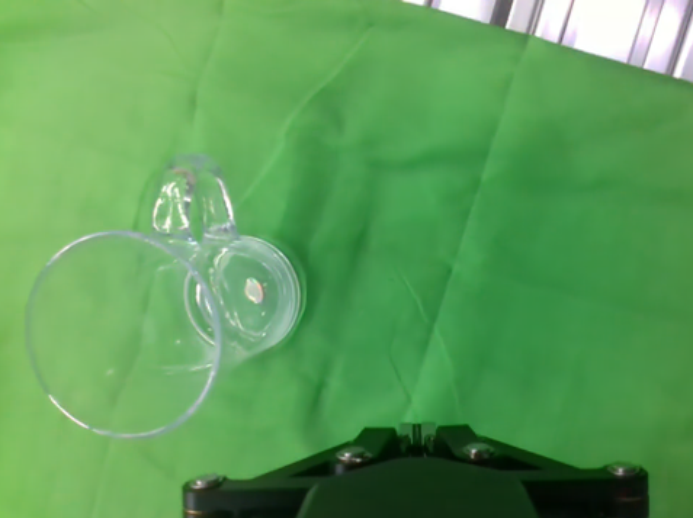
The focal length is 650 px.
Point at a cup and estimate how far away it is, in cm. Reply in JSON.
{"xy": [166, 298], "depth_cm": 41.8}
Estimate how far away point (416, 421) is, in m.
0.402
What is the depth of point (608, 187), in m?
0.372
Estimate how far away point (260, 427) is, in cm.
41.7
